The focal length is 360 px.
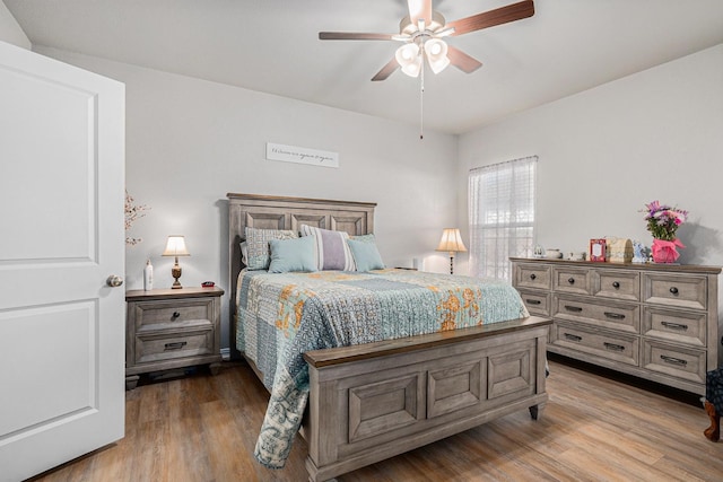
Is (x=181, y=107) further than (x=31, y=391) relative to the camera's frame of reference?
Yes

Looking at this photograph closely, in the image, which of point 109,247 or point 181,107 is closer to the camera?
point 109,247

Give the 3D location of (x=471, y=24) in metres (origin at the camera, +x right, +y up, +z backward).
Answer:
(0.62, 1.23, -2.03)

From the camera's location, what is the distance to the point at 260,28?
2.58 metres

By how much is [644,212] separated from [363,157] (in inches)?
115

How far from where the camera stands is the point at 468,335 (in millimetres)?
1986

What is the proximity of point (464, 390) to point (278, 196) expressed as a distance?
8.38 ft

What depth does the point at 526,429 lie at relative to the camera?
220 centimetres

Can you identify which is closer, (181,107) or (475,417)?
(475,417)

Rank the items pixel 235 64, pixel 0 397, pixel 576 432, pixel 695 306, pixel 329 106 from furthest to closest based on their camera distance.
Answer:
pixel 329 106
pixel 235 64
pixel 695 306
pixel 576 432
pixel 0 397

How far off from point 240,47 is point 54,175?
5.65ft

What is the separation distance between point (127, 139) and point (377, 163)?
2.66 meters

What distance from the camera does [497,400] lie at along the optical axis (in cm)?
214

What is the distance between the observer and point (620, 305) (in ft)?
9.66

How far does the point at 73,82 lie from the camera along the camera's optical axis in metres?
1.83

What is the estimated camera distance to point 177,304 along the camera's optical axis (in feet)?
9.57

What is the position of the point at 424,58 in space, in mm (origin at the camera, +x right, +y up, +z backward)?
(513, 1497, -2930)

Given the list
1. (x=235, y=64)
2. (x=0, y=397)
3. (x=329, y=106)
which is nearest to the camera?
(x=0, y=397)

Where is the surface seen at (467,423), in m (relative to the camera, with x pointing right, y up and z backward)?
(0.59, -1.02, -2.00)

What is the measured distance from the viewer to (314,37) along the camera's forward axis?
270cm

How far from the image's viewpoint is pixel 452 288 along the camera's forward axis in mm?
2201

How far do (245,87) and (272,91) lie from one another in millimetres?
270

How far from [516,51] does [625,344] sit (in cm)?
252
